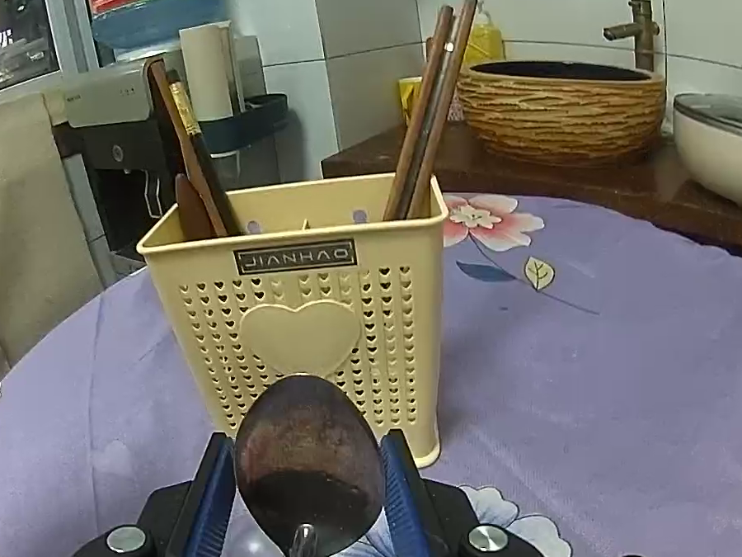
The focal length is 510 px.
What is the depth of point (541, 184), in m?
0.666
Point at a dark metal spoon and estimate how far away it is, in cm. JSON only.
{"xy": [308, 452], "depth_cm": 11.2}
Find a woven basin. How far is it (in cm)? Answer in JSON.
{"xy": [533, 110], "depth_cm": 65.1}
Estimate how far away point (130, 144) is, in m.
0.867
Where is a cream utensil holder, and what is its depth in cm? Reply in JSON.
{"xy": [331, 292], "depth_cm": 22.7}
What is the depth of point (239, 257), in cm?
22.2
